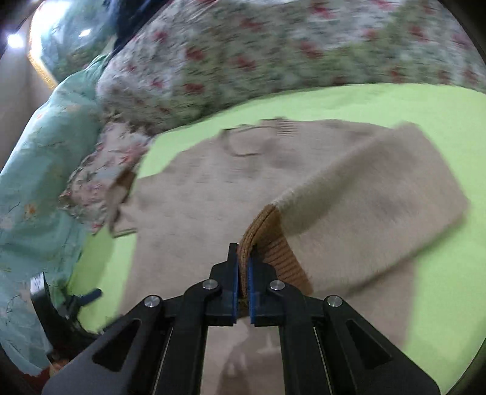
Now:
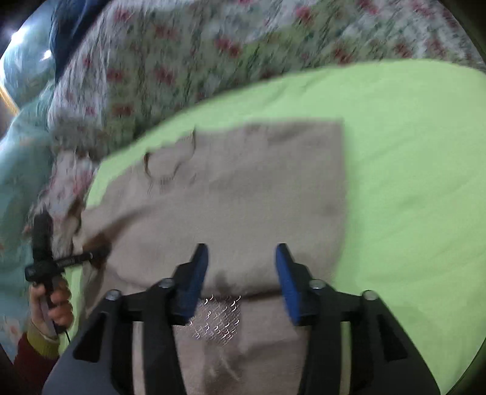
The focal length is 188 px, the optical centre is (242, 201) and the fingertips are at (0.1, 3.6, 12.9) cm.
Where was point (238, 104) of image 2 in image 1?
[315, 101]
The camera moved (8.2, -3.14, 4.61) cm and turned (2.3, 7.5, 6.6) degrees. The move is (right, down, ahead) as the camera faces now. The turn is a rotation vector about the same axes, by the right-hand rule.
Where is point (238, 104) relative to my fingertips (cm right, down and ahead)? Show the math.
In image 1: (315, 101)
Lens distortion: too large to triangulate
Depth by eye ≈ 28.1 cm
Right of the camera ≈ -0.6 cm
Down from the camera ≈ -15.8 cm
From the fingertips = (right, down, depth) - fingertips = (-0.6, -15.8, 28.1) - (0.1, 3.6, 12.9) = (-0.7, -19.4, 15.2) cm
Between the fingers? no
